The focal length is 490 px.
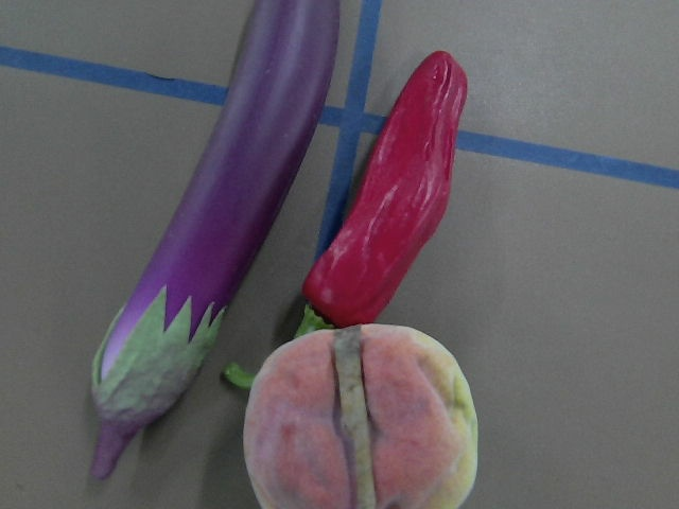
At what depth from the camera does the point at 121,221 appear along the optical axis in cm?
22.9

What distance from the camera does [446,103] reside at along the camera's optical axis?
21.7 centimetres

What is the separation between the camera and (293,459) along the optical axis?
0.502 ft

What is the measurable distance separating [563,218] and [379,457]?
0.497 ft

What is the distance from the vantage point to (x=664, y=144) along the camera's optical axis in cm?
24.5

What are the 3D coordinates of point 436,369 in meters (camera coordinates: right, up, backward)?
(0.031, -0.038, -0.159)

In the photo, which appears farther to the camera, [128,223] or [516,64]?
[516,64]

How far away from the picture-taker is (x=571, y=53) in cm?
25.2

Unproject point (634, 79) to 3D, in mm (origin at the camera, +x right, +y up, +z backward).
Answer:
(152, 89, -251)

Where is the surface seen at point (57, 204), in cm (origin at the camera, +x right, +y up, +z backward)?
(-13.2, 2.3, -22.9)

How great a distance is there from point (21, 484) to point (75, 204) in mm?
125

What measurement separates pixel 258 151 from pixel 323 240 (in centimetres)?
5.3

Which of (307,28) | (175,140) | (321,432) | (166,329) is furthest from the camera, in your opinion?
(175,140)

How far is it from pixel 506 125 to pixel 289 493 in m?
0.19

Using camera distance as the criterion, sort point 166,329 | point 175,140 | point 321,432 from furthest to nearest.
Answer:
point 175,140
point 166,329
point 321,432

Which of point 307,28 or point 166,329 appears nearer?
point 166,329

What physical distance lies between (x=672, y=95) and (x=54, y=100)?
30.9cm

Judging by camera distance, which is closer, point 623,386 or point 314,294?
point 314,294

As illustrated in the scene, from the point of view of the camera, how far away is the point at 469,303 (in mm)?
229

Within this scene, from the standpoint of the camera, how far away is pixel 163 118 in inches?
9.37

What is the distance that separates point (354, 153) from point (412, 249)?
0.06 meters

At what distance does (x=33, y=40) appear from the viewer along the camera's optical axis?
0.24 metres

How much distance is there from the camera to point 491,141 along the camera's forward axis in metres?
0.24
